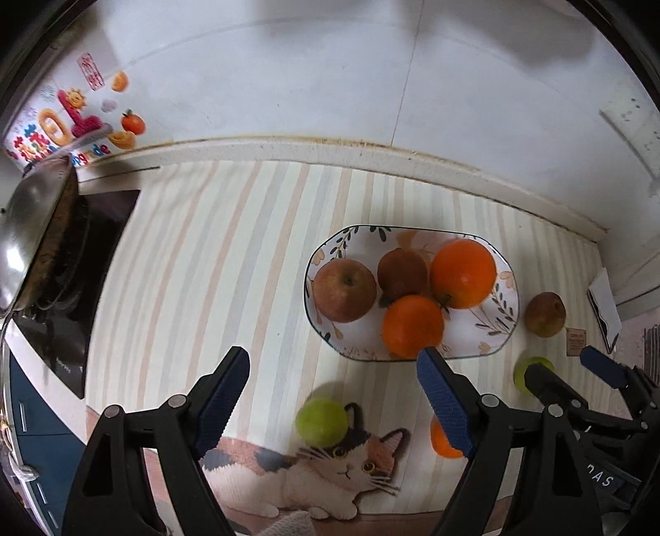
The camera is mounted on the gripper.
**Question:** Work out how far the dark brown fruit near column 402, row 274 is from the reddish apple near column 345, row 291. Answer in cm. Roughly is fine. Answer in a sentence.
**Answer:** Between the dark brown fruit near column 402, row 274 and the reddish apple near column 345, row 291, the distance is 7 centimeters.

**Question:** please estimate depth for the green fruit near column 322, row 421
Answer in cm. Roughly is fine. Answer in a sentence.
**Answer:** In camera coordinates, the green fruit near column 322, row 421 has a depth of 21 centimeters.

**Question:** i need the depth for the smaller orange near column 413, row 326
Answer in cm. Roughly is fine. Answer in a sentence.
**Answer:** The smaller orange near column 413, row 326 lies at roughly 22 centimeters from the camera.

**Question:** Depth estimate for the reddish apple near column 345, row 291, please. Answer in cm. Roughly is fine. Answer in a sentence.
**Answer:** The range from the camera to the reddish apple near column 345, row 291 is 23 centimeters.

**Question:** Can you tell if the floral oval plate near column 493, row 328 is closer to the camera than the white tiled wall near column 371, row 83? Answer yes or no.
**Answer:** no

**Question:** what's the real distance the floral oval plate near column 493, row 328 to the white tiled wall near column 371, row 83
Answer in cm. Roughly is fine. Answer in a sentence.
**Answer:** The distance of the floral oval plate near column 493, row 328 from the white tiled wall near column 371, row 83 is about 34 centimeters.

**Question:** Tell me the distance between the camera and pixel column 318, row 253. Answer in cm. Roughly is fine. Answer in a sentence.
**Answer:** From the lens, pixel column 318, row 253 is about 29 centimeters away.

